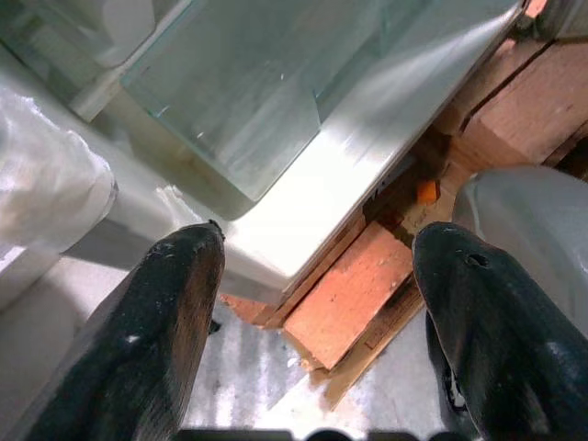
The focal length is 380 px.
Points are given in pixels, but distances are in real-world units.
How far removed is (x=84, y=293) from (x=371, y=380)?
57.6cm

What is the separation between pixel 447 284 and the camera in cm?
8.2

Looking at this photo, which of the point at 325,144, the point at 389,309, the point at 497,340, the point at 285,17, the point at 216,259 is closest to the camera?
the point at 497,340

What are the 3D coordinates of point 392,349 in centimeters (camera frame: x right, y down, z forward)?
(15.1, 20.3, 58.5)

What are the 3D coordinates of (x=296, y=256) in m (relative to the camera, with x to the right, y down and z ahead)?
(-0.001, 0.036, 0.375)

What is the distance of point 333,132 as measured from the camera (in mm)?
400

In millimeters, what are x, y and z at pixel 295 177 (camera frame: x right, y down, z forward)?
(-2, -46, 397)

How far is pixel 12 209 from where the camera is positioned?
9.6cm

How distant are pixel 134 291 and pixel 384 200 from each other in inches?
23.35

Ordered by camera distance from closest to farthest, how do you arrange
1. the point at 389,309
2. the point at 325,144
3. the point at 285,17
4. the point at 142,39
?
the point at 142,39 → the point at 285,17 → the point at 325,144 → the point at 389,309

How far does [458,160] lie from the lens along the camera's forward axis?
540 millimetres

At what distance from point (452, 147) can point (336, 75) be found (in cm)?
24.7

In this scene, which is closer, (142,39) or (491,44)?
(142,39)

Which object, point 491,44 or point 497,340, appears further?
point 491,44

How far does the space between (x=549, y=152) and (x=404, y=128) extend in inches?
7.00

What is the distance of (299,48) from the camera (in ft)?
0.990

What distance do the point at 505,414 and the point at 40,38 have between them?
0.224 meters

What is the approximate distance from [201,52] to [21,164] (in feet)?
0.527

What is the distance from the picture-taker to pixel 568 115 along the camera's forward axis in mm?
422

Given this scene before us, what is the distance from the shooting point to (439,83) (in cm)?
39.5

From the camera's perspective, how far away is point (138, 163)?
8.80 inches

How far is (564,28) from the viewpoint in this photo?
0.420 metres

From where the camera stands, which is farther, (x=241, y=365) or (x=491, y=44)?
(x=241, y=365)
